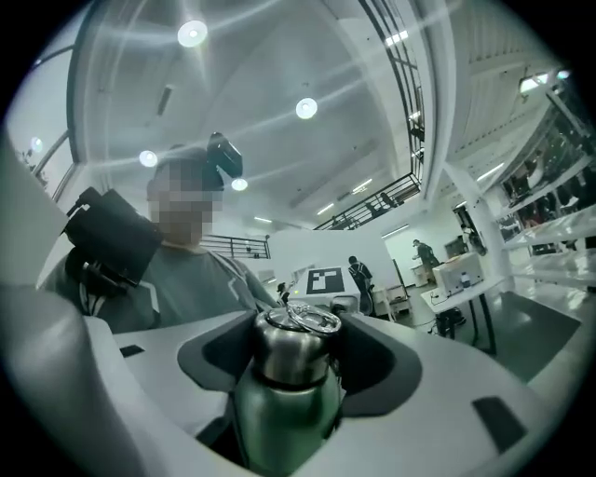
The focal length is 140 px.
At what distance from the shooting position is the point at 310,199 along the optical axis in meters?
6.906

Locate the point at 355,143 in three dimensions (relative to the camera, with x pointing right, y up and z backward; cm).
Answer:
(200.0, 358.8, -417.2)

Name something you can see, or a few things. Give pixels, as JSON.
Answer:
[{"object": "marker cube", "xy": [327, 279]}, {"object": "lid", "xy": [293, 339]}]

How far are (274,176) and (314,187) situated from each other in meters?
2.036

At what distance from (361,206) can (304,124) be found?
3716 mm

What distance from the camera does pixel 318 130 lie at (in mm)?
3521

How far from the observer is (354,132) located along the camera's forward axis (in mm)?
3748

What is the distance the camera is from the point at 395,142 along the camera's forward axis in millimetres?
4019

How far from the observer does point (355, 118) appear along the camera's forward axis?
10.566ft

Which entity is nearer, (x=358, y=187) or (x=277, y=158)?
(x=277, y=158)

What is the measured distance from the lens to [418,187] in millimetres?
3735

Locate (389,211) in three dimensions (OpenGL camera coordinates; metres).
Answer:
(3.118, 1.105, -4.289)

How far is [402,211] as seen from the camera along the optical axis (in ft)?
13.199

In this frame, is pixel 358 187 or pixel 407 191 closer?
pixel 407 191

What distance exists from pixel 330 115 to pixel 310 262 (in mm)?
4314

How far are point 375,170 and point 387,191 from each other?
1.793 metres

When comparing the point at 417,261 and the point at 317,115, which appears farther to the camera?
the point at 417,261

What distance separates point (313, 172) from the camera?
522.2cm
